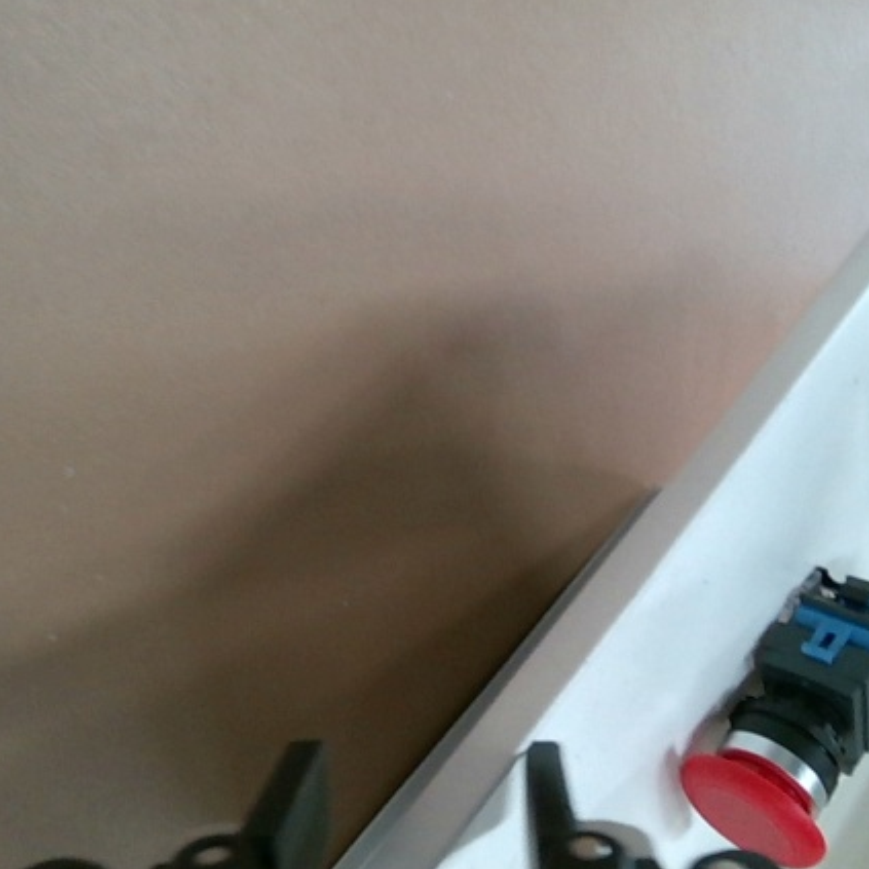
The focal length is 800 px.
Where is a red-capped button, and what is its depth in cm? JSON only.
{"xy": [742, 794], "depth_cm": 20.9}
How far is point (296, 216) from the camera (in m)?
0.256
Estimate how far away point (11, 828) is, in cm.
25.3
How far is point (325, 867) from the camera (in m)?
0.348
